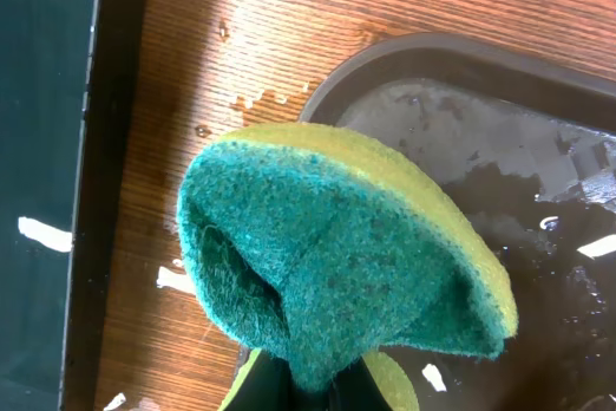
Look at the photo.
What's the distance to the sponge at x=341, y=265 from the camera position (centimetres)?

roughly 6.9 cm

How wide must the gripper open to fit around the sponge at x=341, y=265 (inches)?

roughly 2.2 in

